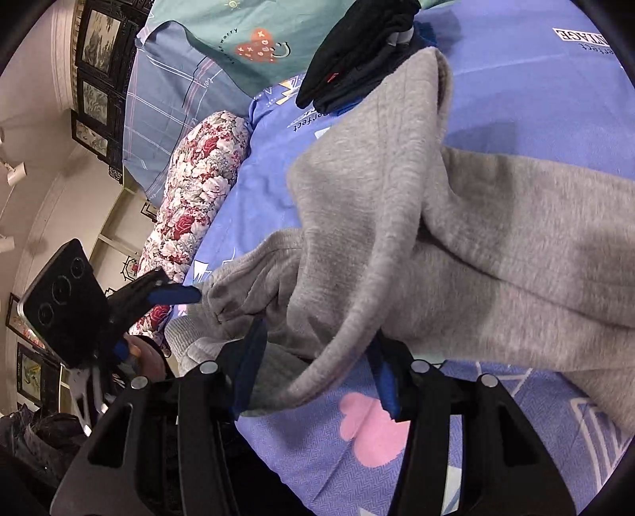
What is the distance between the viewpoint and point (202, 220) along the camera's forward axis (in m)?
0.631

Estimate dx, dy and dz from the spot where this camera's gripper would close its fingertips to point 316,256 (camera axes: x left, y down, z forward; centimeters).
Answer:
(0.0, -3.8, 1.1)

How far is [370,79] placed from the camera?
29.4 cm

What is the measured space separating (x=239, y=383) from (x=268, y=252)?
128 millimetres

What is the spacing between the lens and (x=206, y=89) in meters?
0.661

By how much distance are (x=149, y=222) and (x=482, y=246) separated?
2.667 meters

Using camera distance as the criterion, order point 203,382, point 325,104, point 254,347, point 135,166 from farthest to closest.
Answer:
point 135,166 → point 325,104 → point 254,347 → point 203,382

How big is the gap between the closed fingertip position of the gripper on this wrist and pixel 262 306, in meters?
0.073

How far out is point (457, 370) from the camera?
125mm

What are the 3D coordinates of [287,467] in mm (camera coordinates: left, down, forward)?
(23, 177, 150)

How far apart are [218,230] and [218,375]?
0.581 m

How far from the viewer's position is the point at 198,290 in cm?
18.7

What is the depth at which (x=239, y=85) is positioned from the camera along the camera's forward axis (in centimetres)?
60.0

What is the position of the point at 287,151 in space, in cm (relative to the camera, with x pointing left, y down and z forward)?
(5.6, -22.8, 48.0)

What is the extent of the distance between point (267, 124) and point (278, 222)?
0.410 metres

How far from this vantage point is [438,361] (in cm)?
12.6

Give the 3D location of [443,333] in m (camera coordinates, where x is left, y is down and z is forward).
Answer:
(-0.076, 0.044, 0.126)

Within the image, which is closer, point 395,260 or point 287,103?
point 395,260

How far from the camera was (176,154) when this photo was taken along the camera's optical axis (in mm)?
821

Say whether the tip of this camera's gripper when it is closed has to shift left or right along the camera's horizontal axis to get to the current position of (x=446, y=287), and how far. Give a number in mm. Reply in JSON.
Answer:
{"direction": "right", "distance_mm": 79}

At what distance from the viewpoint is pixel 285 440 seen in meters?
0.168

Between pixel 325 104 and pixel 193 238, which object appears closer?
pixel 325 104

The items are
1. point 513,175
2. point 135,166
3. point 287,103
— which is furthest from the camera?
point 135,166

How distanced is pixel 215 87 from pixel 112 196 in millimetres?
1920

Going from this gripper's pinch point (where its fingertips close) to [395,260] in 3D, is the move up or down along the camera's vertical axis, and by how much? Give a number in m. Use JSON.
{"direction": "up", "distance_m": 0.036}

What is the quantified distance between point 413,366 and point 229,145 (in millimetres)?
769

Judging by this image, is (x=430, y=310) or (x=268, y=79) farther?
(x=268, y=79)
